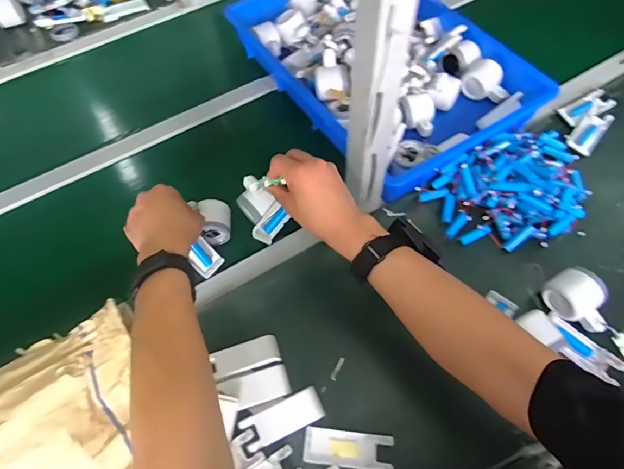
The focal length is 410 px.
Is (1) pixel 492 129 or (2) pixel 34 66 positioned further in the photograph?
(2) pixel 34 66

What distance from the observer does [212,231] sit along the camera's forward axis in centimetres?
63.3

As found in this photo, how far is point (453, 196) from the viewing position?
2.173 ft

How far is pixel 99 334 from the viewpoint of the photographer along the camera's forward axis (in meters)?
0.47

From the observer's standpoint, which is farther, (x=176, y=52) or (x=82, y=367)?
(x=176, y=52)

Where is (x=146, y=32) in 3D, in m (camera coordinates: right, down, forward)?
(-0.439, -0.534, 1.077)

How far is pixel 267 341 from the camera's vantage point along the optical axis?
0.57 metres

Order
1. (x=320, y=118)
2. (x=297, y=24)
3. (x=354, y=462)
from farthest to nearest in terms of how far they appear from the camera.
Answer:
(x=297, y=24)
(x=320, y=118)
(x=354, y=462)

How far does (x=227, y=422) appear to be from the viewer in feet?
1.64

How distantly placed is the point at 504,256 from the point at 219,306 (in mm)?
433

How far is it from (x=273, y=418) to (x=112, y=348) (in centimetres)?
21.3

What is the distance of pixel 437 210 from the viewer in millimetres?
666

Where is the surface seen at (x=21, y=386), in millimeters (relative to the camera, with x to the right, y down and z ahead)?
(-309, 162, 431)

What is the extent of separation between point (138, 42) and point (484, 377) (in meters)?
1.15

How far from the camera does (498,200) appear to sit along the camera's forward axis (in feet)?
2.07

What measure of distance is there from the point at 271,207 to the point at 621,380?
1.688ft

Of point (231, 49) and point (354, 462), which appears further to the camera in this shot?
point (231, 49)

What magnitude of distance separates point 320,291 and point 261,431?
0.804 feet

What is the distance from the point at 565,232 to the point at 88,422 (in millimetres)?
701

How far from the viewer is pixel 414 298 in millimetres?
440

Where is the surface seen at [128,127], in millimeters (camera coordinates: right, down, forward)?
(-572, -333, 1270)

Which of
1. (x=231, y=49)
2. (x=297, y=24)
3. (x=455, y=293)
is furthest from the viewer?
(x=231, y=49)

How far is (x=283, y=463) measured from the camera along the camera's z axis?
1.629ft
